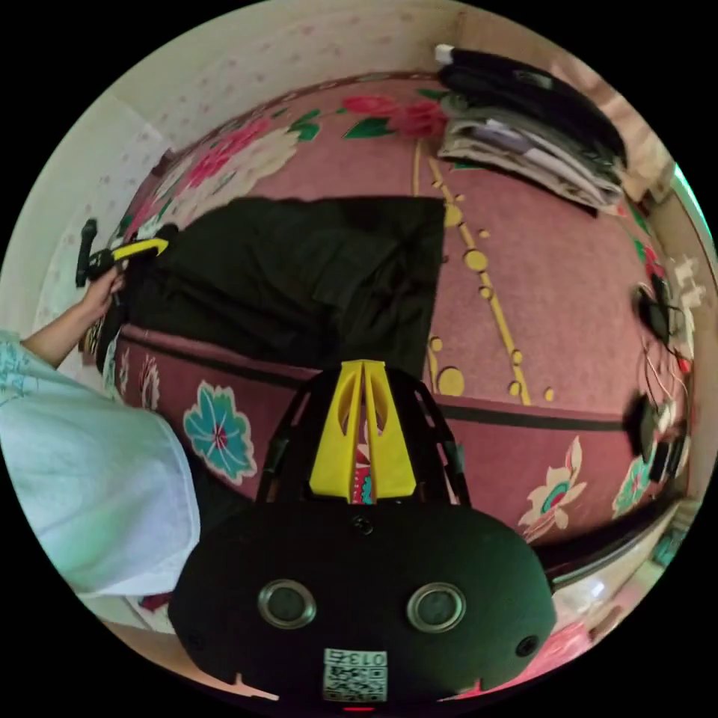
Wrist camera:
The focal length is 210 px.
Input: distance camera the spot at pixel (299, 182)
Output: Around 41.3cm.
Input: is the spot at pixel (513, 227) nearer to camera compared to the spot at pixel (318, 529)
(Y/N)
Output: N.
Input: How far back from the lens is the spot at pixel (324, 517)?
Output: Around 4.7cm.
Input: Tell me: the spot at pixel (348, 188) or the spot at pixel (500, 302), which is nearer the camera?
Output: The spot at pixel (500, 302).
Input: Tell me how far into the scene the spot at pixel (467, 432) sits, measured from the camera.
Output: Around 27.8cm.
